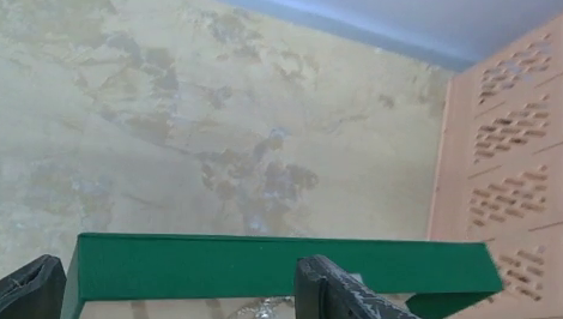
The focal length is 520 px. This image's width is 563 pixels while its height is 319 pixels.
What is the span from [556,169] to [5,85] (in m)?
0.484

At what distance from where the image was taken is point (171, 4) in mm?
524

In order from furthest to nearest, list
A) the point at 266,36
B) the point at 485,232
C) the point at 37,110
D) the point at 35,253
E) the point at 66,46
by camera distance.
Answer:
the point at 266,36
the point at 485,232
the point at 66,46
the point at 37,110
the point at 35,253

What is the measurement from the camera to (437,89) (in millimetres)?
672

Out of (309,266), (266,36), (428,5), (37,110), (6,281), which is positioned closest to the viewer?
(6,281)

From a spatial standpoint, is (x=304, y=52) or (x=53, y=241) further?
(x=304, y=52)

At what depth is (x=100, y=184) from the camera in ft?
1.392

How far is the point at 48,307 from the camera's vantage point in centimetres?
12.3

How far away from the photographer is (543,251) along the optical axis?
0.460 metres

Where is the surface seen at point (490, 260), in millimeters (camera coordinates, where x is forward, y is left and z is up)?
(302, -115, -57)

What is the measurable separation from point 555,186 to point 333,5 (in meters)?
0.297

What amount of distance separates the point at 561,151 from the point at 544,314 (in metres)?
0.147

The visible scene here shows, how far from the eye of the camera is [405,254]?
10.81 inches

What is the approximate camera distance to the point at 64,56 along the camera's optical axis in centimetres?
44.7

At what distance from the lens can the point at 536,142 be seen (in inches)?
20.47

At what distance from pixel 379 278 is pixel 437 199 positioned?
364mm

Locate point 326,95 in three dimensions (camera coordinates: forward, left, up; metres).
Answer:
(0.582, -0.047, 0.070)

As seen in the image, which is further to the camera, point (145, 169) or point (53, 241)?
point (145, 169)

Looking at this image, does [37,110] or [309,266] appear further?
[37,110]

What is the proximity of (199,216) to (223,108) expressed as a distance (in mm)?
115

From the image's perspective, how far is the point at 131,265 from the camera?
203mm

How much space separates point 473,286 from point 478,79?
400 millimetres

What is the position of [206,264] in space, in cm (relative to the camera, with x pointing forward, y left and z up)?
(21.8, 3.3, -4.5)
